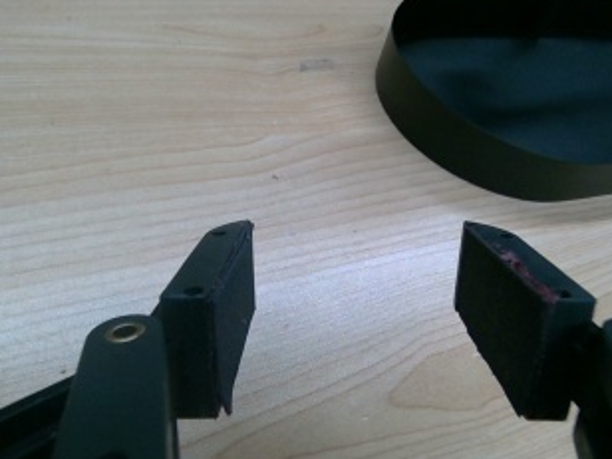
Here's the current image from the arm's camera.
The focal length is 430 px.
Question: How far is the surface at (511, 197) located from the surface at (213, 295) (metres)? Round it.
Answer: 0.19

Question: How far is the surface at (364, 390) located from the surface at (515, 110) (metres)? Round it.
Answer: 0.20

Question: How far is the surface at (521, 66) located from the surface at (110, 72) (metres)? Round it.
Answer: 0.25

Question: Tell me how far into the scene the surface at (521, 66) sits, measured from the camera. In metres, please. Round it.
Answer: 0.29

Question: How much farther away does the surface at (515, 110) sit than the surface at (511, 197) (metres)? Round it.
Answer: 0.04

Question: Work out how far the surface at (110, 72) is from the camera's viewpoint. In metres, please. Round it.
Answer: 0.22

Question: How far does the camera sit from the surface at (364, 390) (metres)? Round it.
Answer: 0.15

